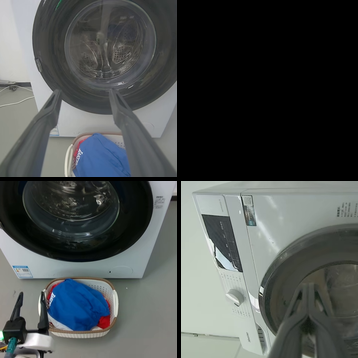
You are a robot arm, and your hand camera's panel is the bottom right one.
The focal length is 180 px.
the spot at pixel column 296, row 226/the spot at pixel column 217, row 349 farther from lens	the spot at pixel column 217, row 349
depth to the spot at pixel column 255, row 323	628 millimeters
range offset the spot at pixel column 265, row 230 behind the spot at pixel column 295, row 193	61 millimeters
depth of the spot at pixel column 347, row 303	537 millimeters
